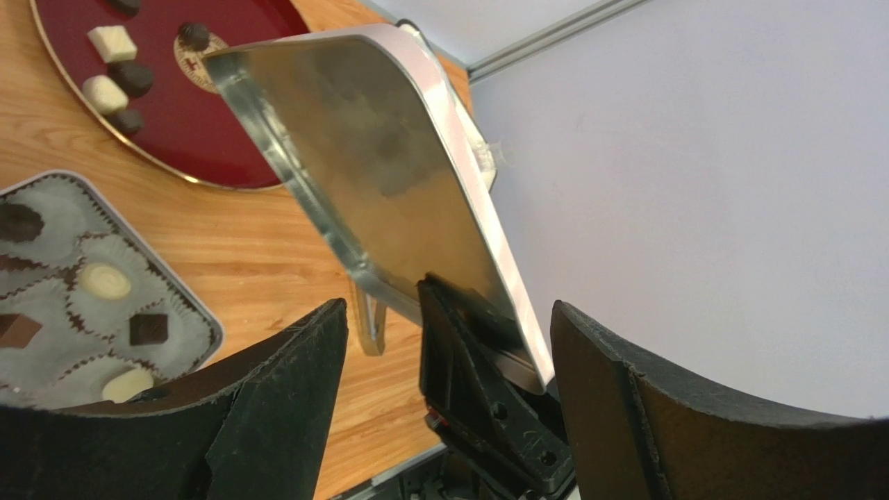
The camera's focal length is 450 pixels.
[INFO] the red plate @ (192, 139) L/R: Left.
[INFO] axial distance tip to the red plate @ (192, 139): 297 millimeters.
[INFO] the chocolate @ (19, 219) vs the shiny metal lid @ (337, 96) nearest fingers: The shiny metal lid.
